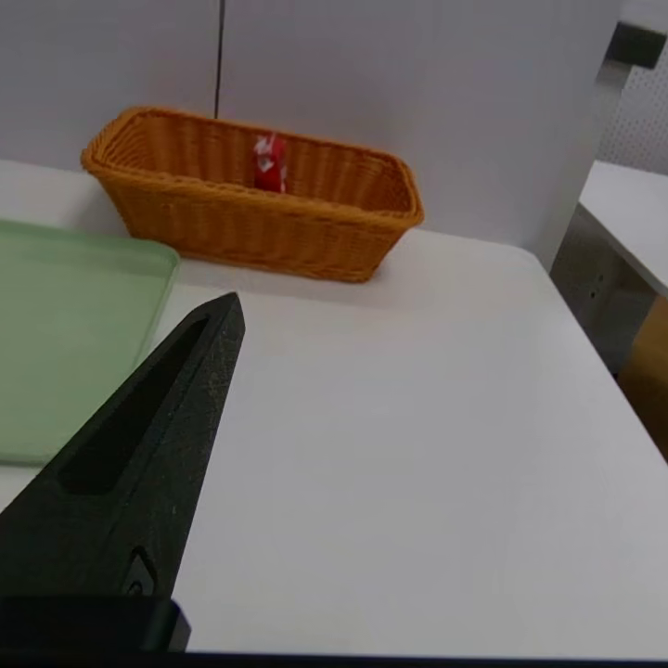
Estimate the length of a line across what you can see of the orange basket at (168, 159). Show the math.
Real size: about 27.1 cm
Edges: (81, 164), (409, 228)
Apparent size = sqrt((409 - 81)^2 + (228 - 164)^2) = 334 px
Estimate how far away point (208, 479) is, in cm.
35.9
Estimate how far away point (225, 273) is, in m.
0.56
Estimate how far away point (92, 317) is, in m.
0.45
